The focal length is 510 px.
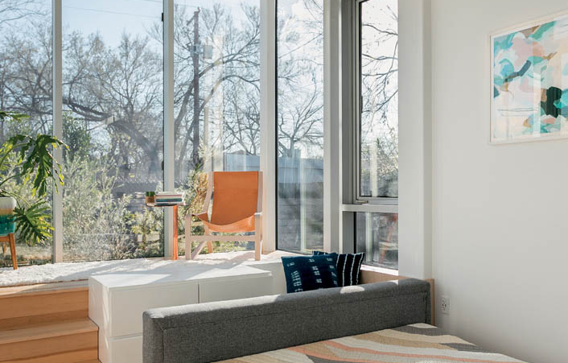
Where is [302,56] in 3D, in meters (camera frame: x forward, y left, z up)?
(4.65, -0.16, 1.14)

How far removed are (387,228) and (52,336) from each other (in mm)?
2308

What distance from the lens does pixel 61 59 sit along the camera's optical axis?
14.4ft

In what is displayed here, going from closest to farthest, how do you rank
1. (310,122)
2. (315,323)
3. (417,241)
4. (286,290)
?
(315,323)
(417,241)
(286,290)
(310,122)

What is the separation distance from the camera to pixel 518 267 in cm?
261

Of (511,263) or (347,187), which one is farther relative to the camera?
(347,187)

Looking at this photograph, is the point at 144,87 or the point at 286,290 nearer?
the point at 286,290

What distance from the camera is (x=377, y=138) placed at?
3867 millimetres

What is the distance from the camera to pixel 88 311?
10.7ft

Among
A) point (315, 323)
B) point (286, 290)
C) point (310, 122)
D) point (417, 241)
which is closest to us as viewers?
point (315, 323)

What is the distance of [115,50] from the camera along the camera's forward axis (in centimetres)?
464

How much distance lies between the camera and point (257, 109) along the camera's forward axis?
5163 millimetres

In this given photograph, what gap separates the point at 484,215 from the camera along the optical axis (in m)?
2.79

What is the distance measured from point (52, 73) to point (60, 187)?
3.21 feet

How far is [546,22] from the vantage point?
2480 mm

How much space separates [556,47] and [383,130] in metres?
1.50

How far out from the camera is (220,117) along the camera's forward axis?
5052 mm

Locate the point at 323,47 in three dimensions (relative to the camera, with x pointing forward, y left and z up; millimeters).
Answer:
(4358, -333, 1140)

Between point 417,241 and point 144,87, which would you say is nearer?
point 417,241

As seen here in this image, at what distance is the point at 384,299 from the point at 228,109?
290 cm

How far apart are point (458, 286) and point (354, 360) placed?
1.00 m

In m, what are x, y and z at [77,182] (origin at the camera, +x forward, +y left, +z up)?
(4.41, 1.81, -0.01)

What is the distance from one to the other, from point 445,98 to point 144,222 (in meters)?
2.93
